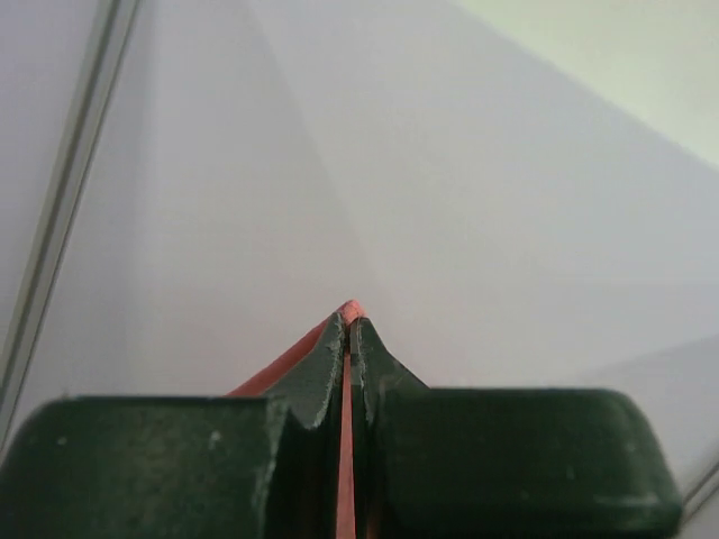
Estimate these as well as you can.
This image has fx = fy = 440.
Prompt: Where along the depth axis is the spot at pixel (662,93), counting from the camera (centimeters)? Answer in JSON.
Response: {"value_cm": 56.8}

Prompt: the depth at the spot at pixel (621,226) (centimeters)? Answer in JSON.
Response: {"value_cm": 63.0}

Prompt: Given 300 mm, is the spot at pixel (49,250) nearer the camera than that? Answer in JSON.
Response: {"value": false}

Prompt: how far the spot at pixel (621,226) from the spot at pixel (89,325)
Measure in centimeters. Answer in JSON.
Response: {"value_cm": 78.9}

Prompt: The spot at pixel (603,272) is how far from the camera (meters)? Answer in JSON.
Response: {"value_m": 0.649}

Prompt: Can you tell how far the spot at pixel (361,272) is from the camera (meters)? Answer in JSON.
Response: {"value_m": 0.656}

